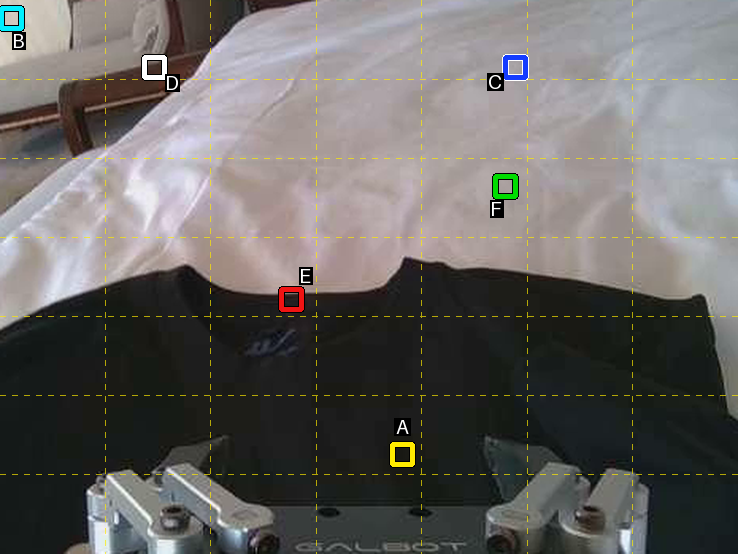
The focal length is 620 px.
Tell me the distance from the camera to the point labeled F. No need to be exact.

49 centimetres.

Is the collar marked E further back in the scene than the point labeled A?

Yes.

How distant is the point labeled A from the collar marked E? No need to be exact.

15 centimetres.

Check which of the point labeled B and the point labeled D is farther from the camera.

The point labeled B.

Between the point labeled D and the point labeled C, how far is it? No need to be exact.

100 centimetres.

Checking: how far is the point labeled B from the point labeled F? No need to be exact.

399 centimetres.

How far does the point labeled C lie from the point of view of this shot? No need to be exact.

70 centimetres.

